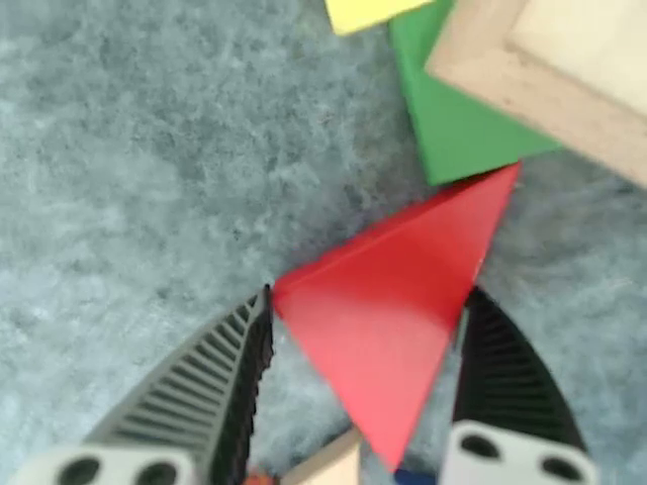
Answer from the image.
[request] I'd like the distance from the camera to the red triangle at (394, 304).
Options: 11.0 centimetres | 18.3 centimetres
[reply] 11.0 centimetres
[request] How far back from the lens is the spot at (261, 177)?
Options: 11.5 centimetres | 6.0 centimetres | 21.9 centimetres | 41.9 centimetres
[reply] 11.5 centimetres
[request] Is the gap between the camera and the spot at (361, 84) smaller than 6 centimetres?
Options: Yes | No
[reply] No
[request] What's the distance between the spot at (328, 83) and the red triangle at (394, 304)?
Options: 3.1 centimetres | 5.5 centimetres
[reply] 5.5 centimetres
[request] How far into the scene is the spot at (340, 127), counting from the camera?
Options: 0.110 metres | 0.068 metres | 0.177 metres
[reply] 0.110 metres
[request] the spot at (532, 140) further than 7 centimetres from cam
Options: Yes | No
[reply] Yes
